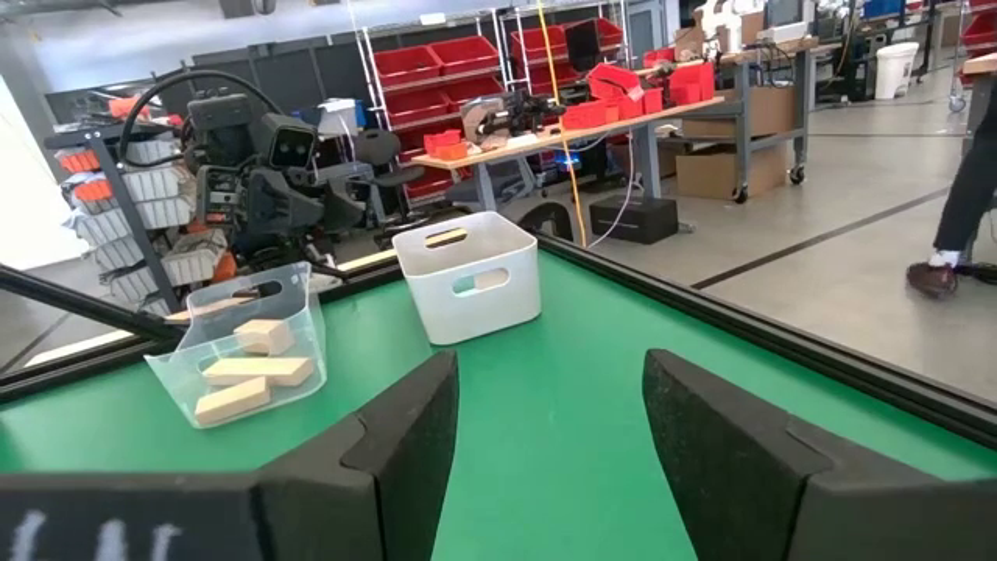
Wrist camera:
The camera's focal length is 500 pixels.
Query: How far forward until the jaws are level with the block @ 240,398 in centimetres? Roughly is fine.
Result: 28 centimetres.
Query: Which side would I find the block @ 240,398 on relative to my fingers, left or right?
Result: Left.
